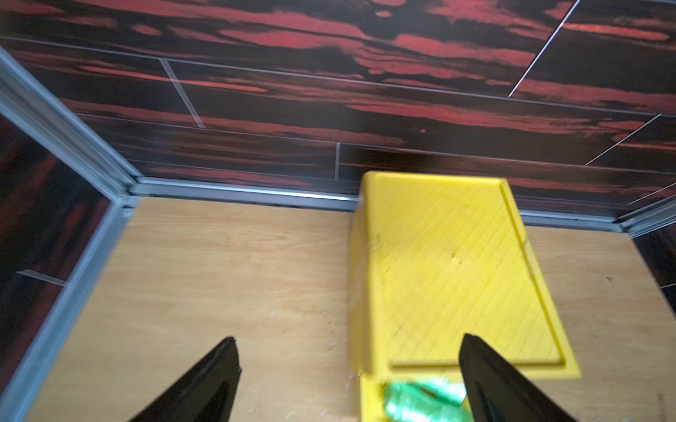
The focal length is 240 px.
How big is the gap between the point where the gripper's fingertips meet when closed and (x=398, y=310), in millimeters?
131

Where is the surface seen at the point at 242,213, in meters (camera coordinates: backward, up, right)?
(-0.483, 0.000, -0.213)

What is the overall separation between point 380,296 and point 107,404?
0.426 meters

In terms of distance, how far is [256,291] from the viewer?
41.9cm

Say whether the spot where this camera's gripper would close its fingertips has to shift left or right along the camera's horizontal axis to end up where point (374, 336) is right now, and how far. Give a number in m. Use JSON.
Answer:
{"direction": "right", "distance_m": 0.024}

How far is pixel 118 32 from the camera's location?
264 millimetres

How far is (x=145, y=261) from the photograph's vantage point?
423 mm

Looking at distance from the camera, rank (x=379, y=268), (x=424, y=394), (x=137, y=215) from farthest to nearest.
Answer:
1. (x=137, y=215)
2. (x=424, y=394)
3. (x=379, y=268)

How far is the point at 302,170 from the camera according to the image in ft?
1.517

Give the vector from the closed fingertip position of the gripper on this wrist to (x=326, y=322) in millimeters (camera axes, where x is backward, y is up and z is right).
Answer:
(-312, -125, -35)

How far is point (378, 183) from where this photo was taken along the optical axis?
0.274m

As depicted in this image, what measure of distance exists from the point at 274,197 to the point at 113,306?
0.313m

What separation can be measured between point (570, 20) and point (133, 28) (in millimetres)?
454

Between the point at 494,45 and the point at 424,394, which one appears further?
the point at 424,394

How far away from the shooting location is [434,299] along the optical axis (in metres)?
0.220

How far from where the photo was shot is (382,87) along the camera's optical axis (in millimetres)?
298

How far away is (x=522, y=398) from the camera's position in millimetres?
65

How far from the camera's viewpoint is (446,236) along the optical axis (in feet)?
0.821

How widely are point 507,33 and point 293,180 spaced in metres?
0.390

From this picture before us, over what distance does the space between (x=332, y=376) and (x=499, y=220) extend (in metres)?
0.321

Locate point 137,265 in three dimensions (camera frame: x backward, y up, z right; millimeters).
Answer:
(-420, -86, -371)

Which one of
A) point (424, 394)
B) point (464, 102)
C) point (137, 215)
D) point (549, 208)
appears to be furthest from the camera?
point (549, 208)

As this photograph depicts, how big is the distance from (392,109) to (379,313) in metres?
0.249

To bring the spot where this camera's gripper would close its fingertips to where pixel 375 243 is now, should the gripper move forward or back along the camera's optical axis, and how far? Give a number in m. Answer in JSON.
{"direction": "forward", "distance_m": 0.145}

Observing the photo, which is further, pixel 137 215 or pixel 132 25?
pixel 137 215

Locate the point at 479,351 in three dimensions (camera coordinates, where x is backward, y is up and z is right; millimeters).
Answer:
(-84, -46, 47)
